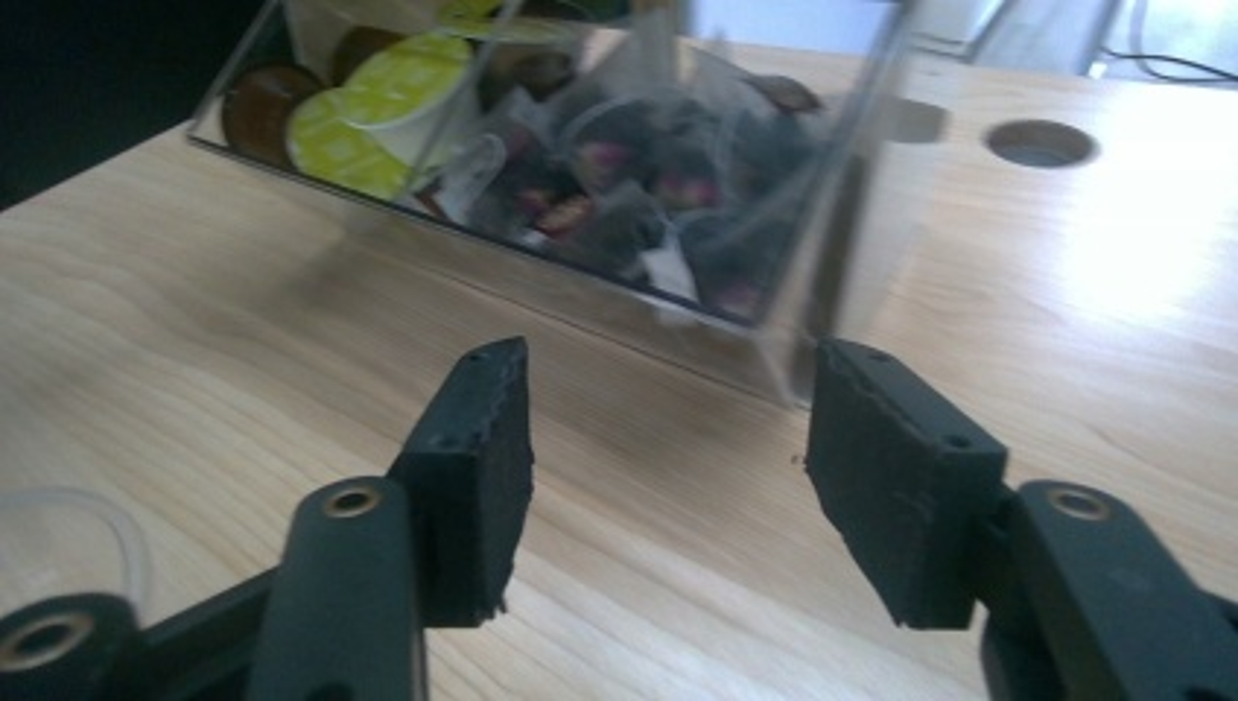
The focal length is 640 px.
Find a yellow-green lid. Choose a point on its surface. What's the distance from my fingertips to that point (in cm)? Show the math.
Where the fingertips would meet: pixel (667, 386), depth ≈ 11.2 cm
Yellow-green lid: pixel (410, 74), depth ≈ 23.1 cm
Forward = object depth − fingertip depth = 23.1 − 11.2 = 11.9 cm
Right of the fingertips ≈ -8.5 cm
Down from the fingertips ≈ -10.7 cm
Distance = √(forward² + right² + down²) = √(11.9² + (-8.5)² + (-10.7)²) = 18.1 cm
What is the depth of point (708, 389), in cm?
23.4
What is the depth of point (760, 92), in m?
0.18
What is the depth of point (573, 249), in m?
0.18
